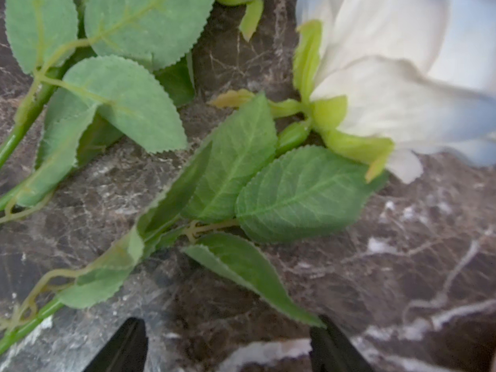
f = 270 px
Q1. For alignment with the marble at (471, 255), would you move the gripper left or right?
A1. Right, that's it.

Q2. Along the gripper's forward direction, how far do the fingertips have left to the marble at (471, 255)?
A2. About 2.5 cm.

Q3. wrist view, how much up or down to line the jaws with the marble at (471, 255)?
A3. Jog 1.2 cm up.

